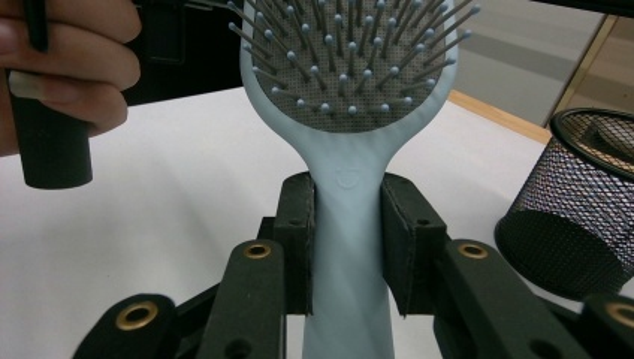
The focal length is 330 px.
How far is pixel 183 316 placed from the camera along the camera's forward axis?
6.4 centimetres

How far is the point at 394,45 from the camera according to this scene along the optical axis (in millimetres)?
91

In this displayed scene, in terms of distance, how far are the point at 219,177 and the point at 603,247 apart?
0.28 metres

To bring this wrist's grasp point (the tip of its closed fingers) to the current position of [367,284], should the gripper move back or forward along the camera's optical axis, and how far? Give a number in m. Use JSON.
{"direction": "back", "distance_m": 0.023}

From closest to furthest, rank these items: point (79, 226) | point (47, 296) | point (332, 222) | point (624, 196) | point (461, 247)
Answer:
1. point (461, 247)
2. point (332, 222)
3. point (624, 196)
4. point (47, 296)
5. point (79, 226)

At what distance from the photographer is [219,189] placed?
0.28 meters

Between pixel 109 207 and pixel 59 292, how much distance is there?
0.07 metres

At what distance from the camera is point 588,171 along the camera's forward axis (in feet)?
0.57

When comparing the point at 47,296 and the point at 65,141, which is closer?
the point at 65,141

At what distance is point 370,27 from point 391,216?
51mm

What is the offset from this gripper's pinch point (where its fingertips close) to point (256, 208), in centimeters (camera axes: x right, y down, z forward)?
(-5.7, 1.7, 15.1)

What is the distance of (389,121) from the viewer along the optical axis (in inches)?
3.66

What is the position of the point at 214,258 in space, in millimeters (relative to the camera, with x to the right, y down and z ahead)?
(-70, 54, 222)

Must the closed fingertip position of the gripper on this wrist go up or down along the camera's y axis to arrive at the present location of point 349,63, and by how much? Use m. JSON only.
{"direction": "up", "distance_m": 0.038}

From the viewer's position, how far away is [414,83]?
92 mm

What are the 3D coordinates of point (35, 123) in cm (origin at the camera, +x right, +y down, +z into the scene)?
(-12.2, -2.4, 14.0)

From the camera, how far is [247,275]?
0.204 feet

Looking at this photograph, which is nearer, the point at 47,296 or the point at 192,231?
the point at 47,296

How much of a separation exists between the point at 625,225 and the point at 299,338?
7.43 inches

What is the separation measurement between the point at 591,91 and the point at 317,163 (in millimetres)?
1481

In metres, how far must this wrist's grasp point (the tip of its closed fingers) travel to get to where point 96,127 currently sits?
0.13

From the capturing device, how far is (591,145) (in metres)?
0.21

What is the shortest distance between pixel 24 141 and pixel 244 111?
265 mm

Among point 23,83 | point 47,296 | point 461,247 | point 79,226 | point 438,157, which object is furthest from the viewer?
point 438,157

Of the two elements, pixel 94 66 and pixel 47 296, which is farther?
pixel 47 296

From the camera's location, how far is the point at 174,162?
0.30 metres

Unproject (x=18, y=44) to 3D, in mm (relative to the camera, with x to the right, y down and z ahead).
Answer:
(-111, -50, 121)
